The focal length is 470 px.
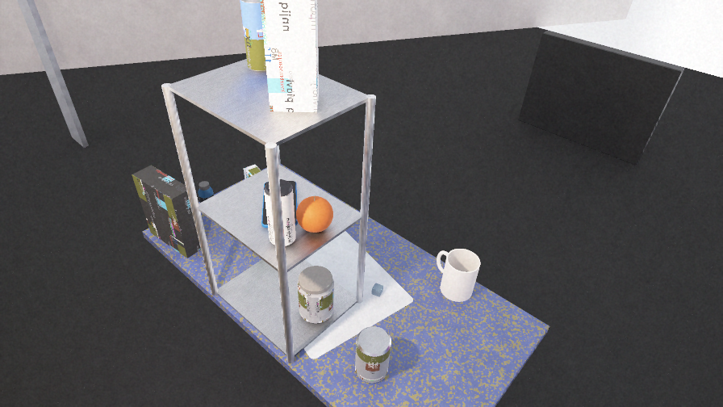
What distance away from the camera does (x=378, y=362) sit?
97.8 centimetres

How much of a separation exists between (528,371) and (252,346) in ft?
3.505

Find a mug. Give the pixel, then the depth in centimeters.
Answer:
(457, 280), 117.0 centimeters

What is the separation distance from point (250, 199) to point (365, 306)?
398mm

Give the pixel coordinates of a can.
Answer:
(372,354)

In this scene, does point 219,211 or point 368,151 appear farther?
point 219,211

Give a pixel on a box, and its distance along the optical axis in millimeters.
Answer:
(167, 210), 1214 millimeters

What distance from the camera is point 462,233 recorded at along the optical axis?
2.392m

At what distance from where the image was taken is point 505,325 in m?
1.164

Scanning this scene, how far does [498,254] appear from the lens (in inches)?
89.90

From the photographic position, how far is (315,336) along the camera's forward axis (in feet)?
3.633

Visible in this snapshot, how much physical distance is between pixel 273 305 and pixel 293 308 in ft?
0.168

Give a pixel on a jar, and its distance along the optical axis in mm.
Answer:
(315, 294), 1068 mm

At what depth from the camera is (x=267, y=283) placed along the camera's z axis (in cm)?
122.9

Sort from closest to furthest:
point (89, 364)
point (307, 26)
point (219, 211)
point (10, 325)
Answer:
1. point (307, 26)
2. point (219, 211)
3. point (89, 364)
4. point (10, 325)

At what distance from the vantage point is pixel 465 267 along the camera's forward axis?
1244 mm

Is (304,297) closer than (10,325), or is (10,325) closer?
(304,297)

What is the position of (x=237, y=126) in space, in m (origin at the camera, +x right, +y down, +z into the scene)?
(-0.197, -0.123, 0.747)

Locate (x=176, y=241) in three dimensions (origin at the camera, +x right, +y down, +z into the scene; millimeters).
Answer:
(-507, 105, 1285)

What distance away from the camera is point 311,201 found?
0.942m

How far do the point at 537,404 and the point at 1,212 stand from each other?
2640 mm
